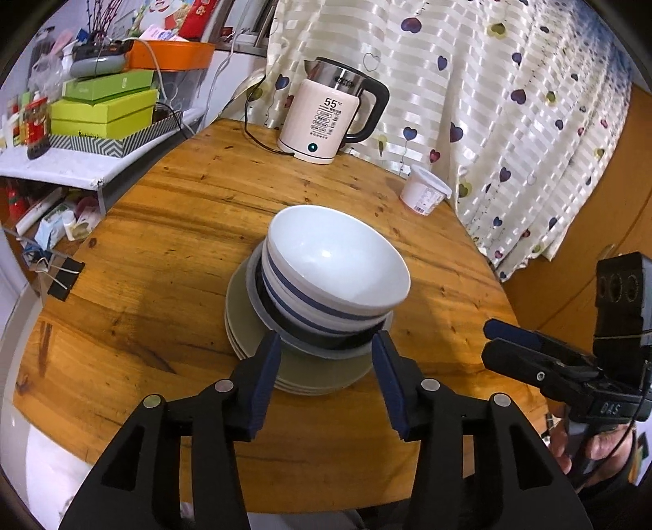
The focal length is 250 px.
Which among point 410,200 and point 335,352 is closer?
point 335,352

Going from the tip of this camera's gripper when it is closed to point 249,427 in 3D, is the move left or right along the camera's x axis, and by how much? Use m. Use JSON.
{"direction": "left", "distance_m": 0.022}

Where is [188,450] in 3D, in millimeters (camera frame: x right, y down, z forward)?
(-98, 129, 128)

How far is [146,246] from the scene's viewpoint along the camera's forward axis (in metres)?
0.23

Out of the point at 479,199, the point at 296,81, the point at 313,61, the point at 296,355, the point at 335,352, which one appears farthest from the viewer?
the point at 479,199

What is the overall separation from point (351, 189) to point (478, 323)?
1.176 ft

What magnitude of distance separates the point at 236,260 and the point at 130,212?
165 millimetres

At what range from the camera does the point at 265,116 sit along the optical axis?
601 millimetres

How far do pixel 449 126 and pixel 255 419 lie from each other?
2.761 ft

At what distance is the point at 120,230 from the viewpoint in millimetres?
221

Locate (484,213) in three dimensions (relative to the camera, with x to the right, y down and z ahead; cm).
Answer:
(68.8, -25.6, 89.2)

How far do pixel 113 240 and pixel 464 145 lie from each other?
845 mm

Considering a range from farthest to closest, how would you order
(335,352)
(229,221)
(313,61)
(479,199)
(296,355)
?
(479,199), (313,61), (229,221), (296,355), (335,352)

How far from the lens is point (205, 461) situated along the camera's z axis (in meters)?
0.04

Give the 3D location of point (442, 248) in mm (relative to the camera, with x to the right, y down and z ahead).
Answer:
(252, -54, 490)

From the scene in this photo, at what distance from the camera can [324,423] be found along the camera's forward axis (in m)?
0.19

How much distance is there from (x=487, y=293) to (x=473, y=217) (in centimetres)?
50.2

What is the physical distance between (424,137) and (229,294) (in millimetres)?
768

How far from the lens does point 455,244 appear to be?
539 mm

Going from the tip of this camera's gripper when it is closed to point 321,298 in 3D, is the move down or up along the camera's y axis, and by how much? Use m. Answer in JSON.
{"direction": "up", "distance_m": 0.021}

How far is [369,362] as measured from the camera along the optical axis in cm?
20.5

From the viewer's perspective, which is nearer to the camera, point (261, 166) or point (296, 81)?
point (261, 166)

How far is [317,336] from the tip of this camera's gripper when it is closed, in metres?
0.04

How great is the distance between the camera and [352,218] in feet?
0.72

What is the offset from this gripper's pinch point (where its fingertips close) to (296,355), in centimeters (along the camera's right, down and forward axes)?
(-2.1, 2.9, 5.5)

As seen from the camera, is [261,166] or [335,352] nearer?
[335,352]

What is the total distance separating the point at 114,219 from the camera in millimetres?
226
